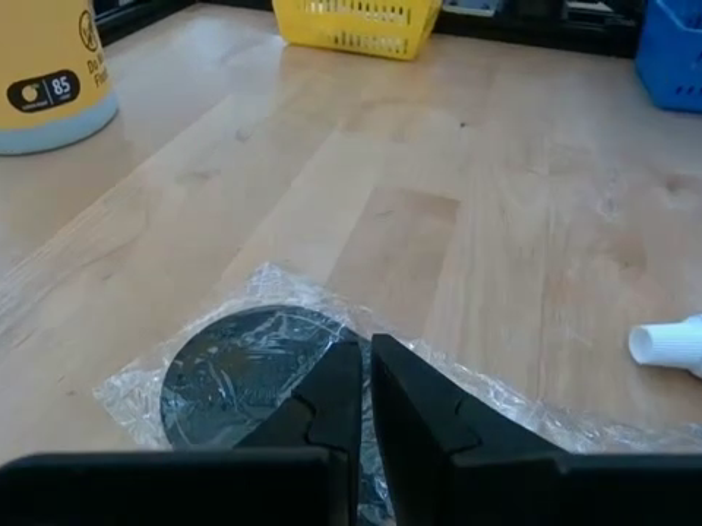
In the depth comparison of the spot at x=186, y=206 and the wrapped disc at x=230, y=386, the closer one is the wrapped disc at x=230, y=386.
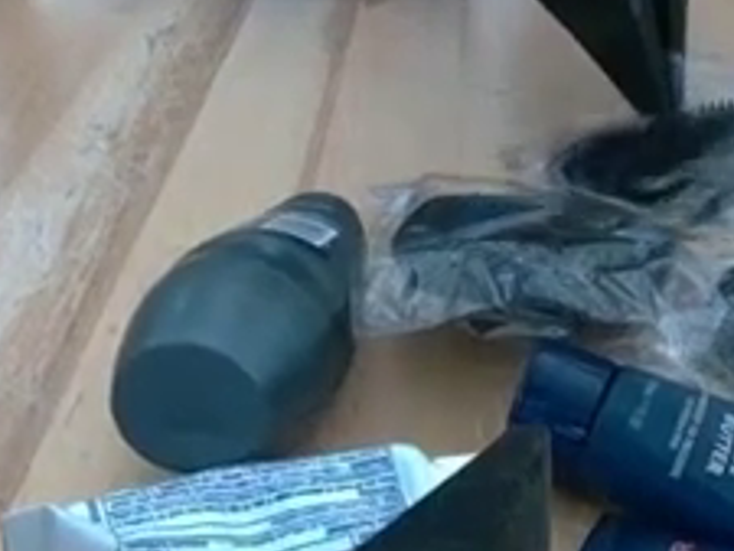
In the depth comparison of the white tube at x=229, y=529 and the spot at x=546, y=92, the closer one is the white tube at x=229, y=529.
